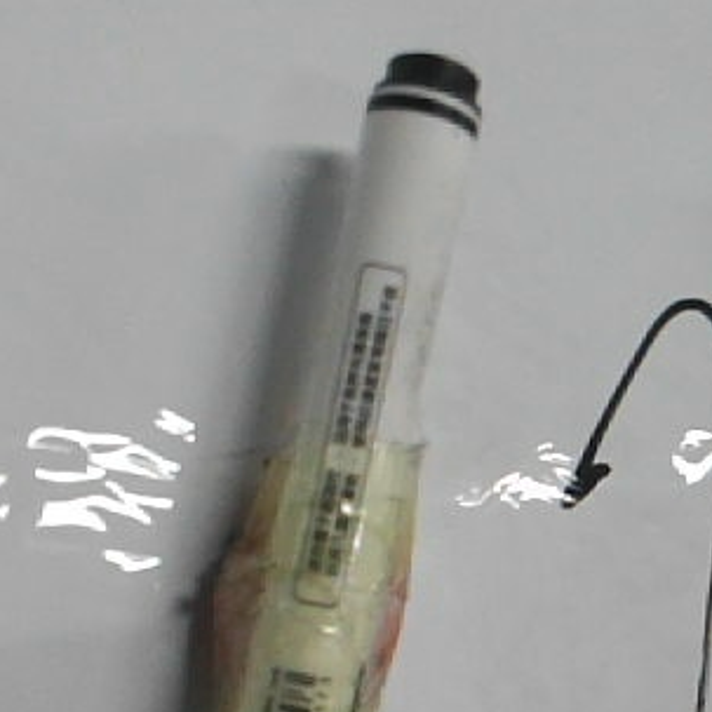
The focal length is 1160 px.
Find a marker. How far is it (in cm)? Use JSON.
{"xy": [311, 590], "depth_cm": 15.1}
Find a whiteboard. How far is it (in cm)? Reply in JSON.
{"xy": [12, 226], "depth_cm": 15.0}
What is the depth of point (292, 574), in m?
0.151
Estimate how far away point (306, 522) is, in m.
0.152
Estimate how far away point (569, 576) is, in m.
0.205
